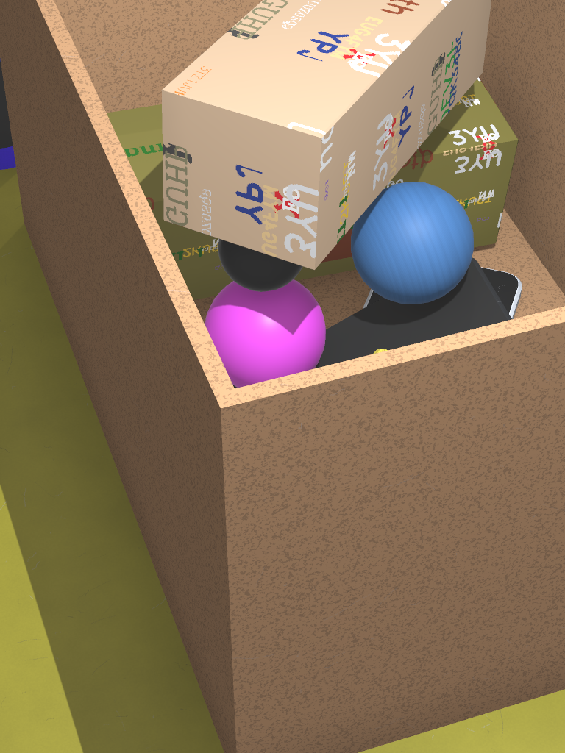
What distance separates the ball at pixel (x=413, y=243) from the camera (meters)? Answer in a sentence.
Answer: It's 0.763 m away.
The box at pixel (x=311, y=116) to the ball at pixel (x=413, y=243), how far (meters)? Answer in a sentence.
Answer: I get 0.099 m.
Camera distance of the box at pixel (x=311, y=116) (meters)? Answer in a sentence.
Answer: It's roughly 0.688 m from the lens.
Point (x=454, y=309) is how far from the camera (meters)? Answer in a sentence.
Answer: It's about 0.795 m away.
